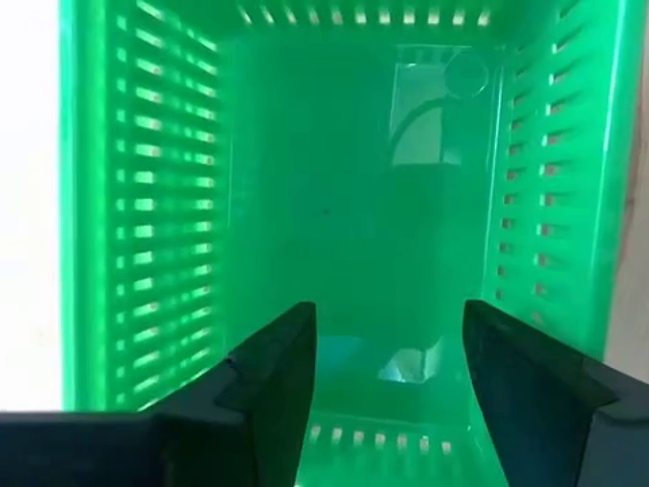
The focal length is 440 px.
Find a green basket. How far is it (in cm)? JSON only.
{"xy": [354, 156], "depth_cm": 15.5}
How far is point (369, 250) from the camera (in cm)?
15.8
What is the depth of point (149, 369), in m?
0.128
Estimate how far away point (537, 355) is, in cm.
7.5
